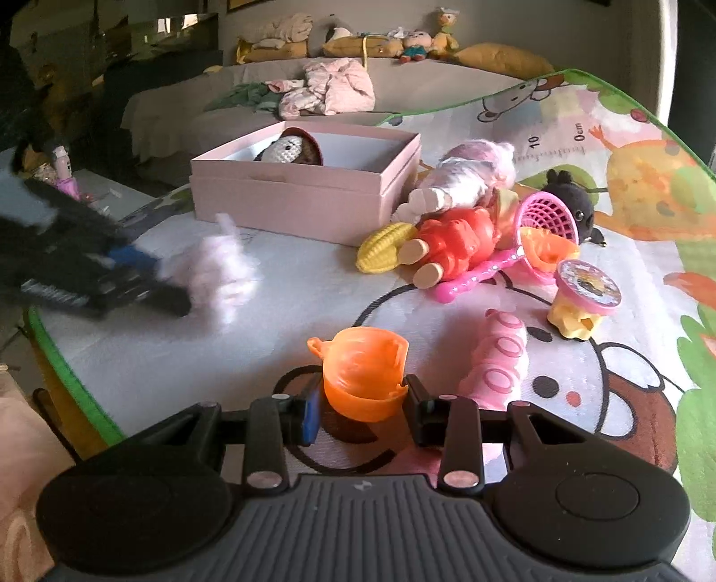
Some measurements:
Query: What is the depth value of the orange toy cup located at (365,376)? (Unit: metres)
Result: approximately 0.136 m
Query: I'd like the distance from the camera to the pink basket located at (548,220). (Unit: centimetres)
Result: approximately 26.5 cm
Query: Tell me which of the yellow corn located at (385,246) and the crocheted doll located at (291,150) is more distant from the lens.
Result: the crocheted doll
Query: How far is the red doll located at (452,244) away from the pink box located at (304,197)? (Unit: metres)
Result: approximately 0.129 m
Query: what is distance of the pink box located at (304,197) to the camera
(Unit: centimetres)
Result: approximately 27.0 cm
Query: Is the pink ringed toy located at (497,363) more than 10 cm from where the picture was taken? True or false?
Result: true
